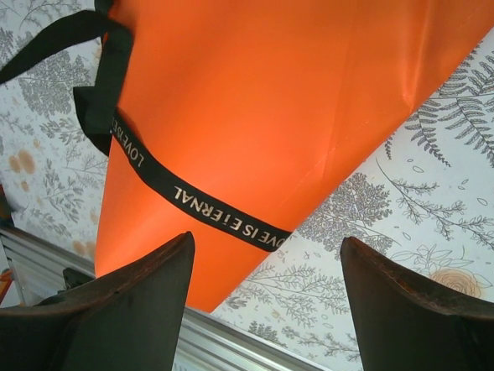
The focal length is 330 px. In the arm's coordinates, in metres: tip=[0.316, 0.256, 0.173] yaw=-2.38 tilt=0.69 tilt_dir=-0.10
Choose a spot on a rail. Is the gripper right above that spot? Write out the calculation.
Rail: at (252, 352)
Going straight down, the gripper lands at: (349, 171)
Error right in the image: about -0.114 m
Error up in the image: about -0.269 m
Image right, in the arm's axes = (cos(yaw), sin(yaw)) = (cos(-2.38), sin(-2.38)) = (-0.724, -0.690)
Image up, in the arm's axes = (-sin(yaw), cos(yaw)) = (0.690, -0.724)
Move = error right * image right + error up * image up = -0.114 * (-0.724, -0.690) + (-0.269) * (0.690, -0.724) = (-0.103, 0.273) m
Target = tip + move = (0.316, 0.256) + (-0.103, 0.273) = (0.213, 0.529) m
Distance to move = sqrt((-0.103)^2 + 0.273^2) = 0.292 m
Lined up (within 0.02 m)? 0.292 >= 0.02, so no
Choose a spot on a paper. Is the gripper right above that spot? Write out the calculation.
Paper: at (277, 109)
Going straight down, the gripper lands at: (349, 171)
Error right in the image: about -0.051 m
Error up in the image: about 0.047 m
Image right, in the arm's axes = (cos(yaw), sin(yaw)) = (cos(-2.38), sin(-2.38)) = (-0.724, -0.690)
Image up, in the arm's axes = (-sin(yaw), cos(yaw)) = (0.690, -0.724)
Move = error right * image right + error up * image up = -0.051 * (-0.724, -0.690) + 0.047 * (0.690, -0.724) = (0.069, 0.001) m
Target = tip + move = (0.316, 0.256) + (0.069, 0.001) = (0.385, 0.257) m
Distance to move = sqrt(0.069^2 + 0.001^2) = 0.069 m
Lined up (within 0.02 m)? 0.069 >= 0.02, so no
